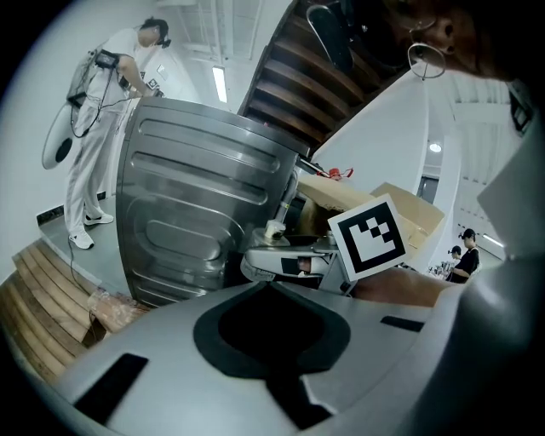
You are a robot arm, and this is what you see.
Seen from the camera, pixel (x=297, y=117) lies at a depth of 156 centimetres.
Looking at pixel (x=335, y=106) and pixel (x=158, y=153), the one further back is pixel (x=335, y=106).
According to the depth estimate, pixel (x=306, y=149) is 34 centimetres from the camera.
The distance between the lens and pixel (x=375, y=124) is 105 centimetres.
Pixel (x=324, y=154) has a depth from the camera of 194 centimetres.
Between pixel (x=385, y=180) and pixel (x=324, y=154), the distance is 126 centimetres.
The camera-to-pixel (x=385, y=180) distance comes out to 92 centimetres.
